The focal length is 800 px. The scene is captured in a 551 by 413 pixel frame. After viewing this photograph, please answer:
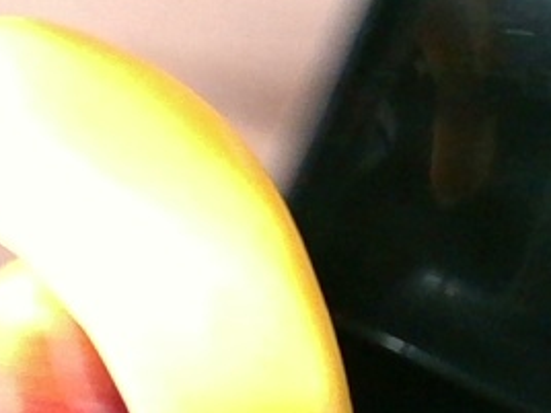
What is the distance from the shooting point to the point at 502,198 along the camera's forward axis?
30.5 centimetres

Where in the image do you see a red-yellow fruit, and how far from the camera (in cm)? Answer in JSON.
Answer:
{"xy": [48, 397], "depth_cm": 34.9}

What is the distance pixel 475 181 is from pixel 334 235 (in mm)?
63

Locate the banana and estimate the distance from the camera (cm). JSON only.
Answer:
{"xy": [186, 346], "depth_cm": 11.4}

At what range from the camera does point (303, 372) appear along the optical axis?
11.5 cm

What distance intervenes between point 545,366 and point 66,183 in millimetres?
264

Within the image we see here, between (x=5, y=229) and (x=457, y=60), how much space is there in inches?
8.34

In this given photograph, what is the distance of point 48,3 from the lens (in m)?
0.332

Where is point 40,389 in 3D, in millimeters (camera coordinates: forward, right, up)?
(348, -100, -78)

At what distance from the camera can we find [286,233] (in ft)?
0.394

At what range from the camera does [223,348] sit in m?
0.113

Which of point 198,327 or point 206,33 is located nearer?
point 198,327

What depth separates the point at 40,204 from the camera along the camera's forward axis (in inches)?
4.49

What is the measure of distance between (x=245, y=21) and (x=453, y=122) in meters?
0.089

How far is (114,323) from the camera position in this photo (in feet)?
0.377

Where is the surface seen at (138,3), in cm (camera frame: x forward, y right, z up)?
(32.2, -5.4, 8.1)

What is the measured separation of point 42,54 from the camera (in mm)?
120
